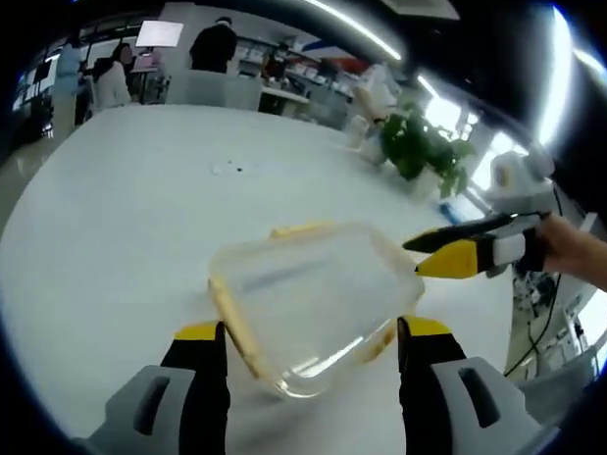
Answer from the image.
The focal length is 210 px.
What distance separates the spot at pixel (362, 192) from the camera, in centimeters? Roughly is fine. 48
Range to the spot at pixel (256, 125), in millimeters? 647
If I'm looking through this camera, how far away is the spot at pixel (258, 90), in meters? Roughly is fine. 0.80
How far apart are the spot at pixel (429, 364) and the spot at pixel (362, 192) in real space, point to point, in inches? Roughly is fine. 18
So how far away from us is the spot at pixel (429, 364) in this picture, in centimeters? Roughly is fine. 5
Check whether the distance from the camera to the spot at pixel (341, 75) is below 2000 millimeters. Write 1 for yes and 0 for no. 0
